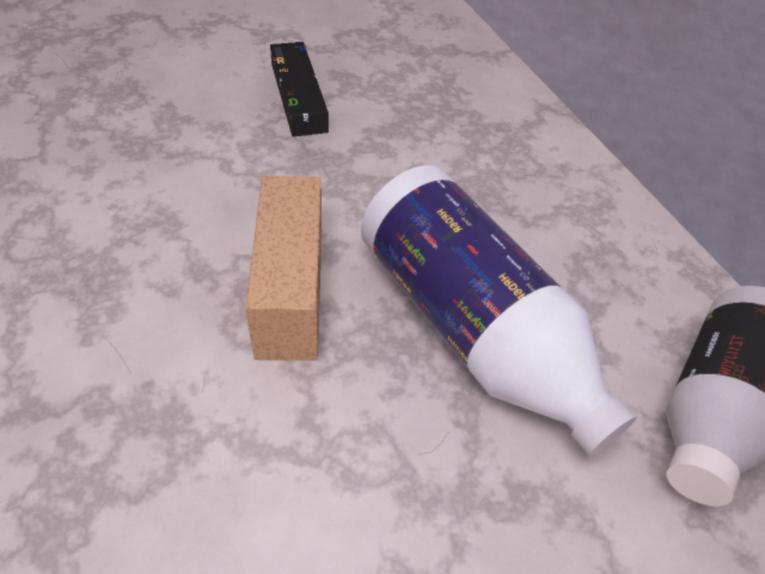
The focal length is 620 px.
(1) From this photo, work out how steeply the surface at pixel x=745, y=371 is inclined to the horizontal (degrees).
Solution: 11
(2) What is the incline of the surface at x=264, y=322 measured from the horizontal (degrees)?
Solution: 90
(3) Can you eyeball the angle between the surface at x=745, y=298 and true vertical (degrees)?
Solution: 53
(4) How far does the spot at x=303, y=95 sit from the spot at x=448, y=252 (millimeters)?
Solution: 227
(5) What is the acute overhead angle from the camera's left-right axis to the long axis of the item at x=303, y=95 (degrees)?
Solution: 75
